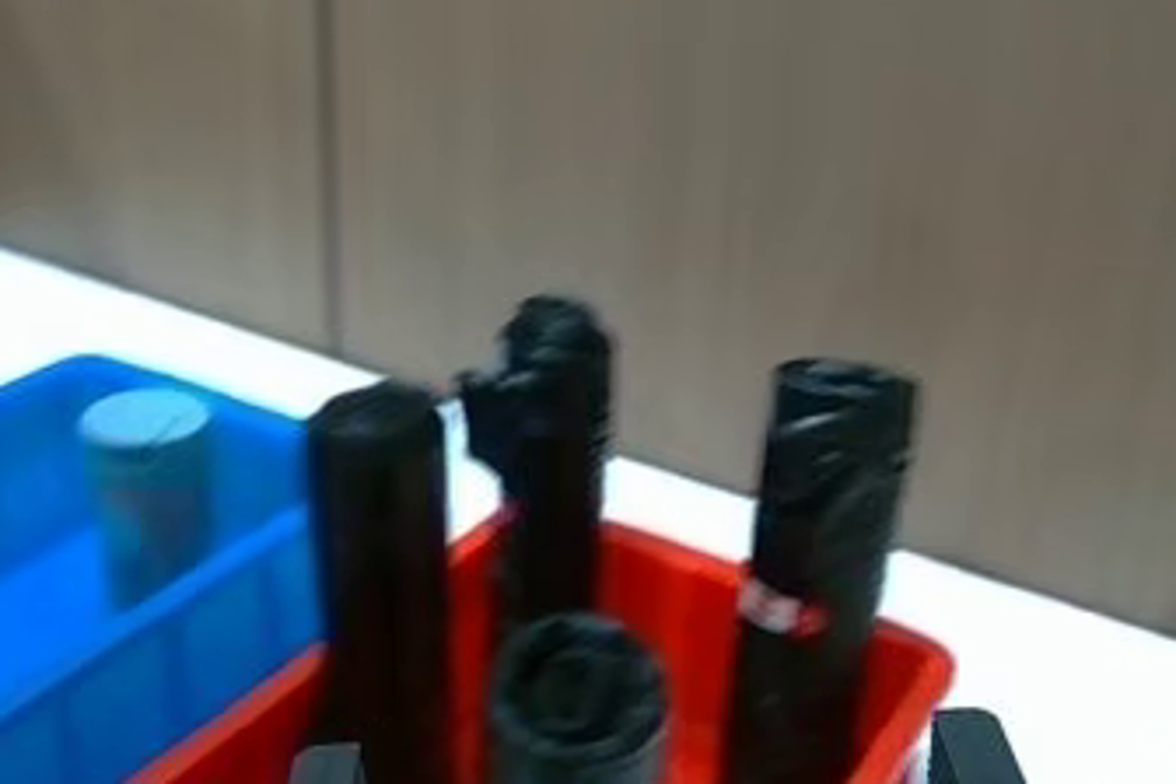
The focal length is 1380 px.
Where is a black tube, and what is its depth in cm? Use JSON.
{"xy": [838, 449], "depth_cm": 40.8}
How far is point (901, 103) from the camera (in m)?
0.57
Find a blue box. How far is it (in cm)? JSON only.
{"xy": [89, 687], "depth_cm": 43.1}
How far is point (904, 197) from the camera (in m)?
0.59
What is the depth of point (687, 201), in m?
0.64
